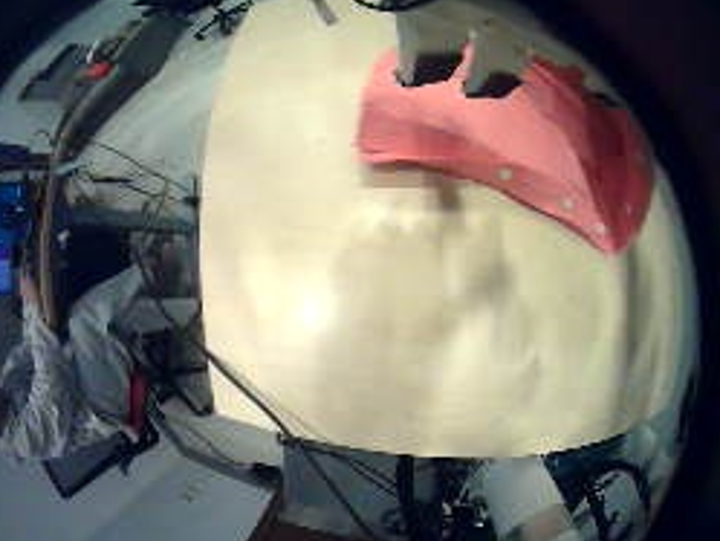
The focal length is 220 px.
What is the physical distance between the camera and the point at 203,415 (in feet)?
3.18

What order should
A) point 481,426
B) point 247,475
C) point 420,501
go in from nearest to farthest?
point 481,426 → point 420,501 → point 247,475

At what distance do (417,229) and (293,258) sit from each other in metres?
0.11

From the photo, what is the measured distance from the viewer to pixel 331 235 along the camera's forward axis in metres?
0.20

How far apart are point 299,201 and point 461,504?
0.49m

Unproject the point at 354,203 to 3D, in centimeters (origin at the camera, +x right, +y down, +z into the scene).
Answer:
(-0.4, -5.9, 19.7)

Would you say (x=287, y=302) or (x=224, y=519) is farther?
(x=224, y=519)

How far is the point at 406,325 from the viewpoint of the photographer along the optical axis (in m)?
0.19

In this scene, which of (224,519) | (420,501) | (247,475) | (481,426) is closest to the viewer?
(481,426)

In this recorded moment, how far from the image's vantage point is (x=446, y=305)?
188mm

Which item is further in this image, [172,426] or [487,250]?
[172,426]

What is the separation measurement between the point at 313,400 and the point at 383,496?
0.42m

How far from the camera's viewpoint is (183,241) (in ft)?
3.14

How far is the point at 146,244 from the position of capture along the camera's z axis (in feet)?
3.30

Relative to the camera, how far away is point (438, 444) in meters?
0.18

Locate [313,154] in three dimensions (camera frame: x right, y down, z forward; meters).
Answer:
(-0.039, -0.113, 0.201)

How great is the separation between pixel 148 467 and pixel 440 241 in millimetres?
2221

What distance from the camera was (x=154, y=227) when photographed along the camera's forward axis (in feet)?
2.33

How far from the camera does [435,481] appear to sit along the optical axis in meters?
0.29

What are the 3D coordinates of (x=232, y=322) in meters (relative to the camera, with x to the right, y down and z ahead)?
(-0.137, 0.051, 0.203)

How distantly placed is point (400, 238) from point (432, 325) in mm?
80

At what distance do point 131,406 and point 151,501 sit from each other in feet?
3.08

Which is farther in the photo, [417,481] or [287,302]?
[417,481]
